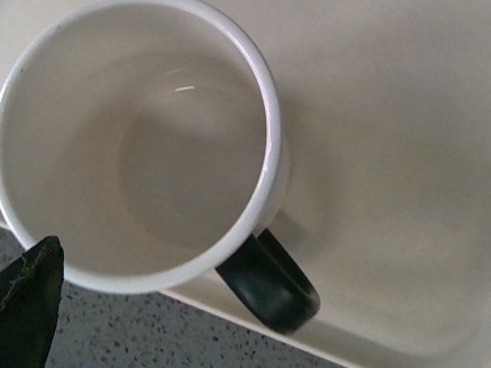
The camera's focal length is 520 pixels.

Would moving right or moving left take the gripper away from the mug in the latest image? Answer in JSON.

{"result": "right"}

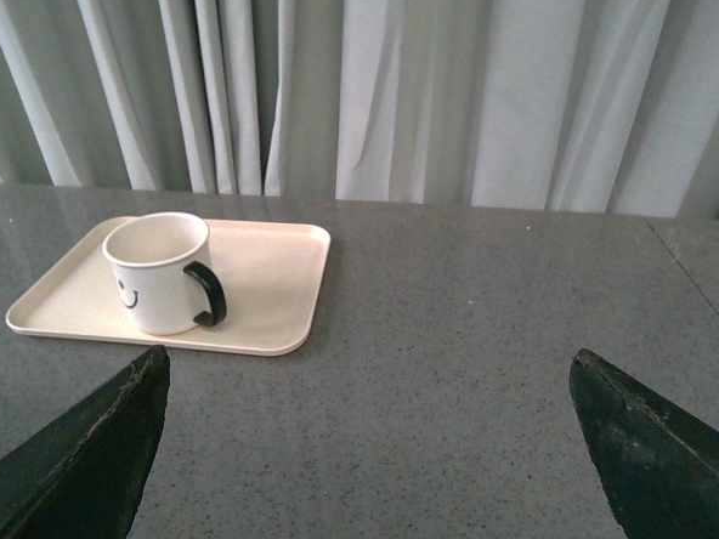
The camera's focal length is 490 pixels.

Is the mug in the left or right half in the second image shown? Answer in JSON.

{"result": "left"}

